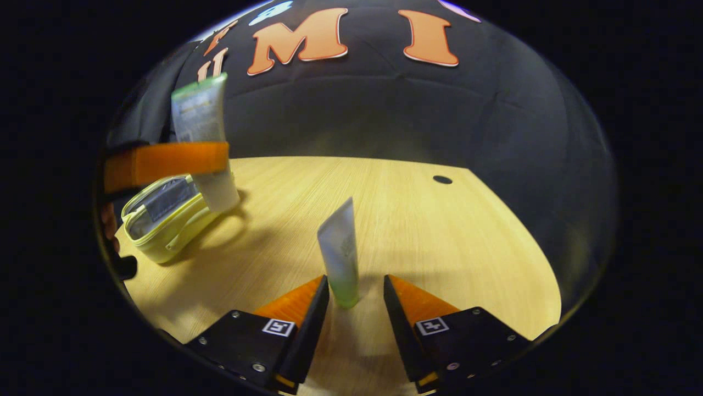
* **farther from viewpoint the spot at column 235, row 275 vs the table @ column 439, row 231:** The table @ column 439, row 231
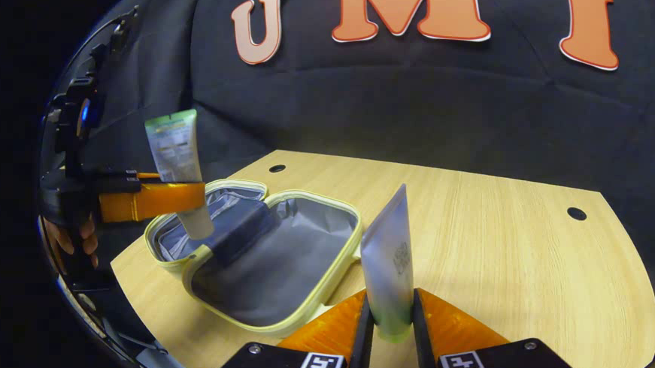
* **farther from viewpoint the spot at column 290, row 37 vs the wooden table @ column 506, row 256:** The spot at column 290, row 37
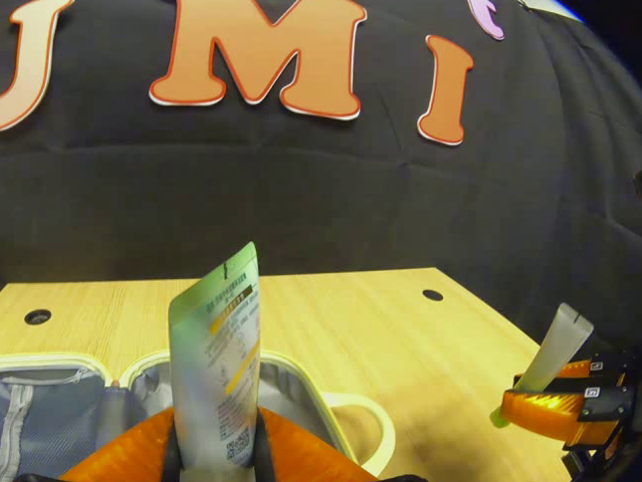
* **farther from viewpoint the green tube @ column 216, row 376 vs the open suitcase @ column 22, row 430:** The open suitcase
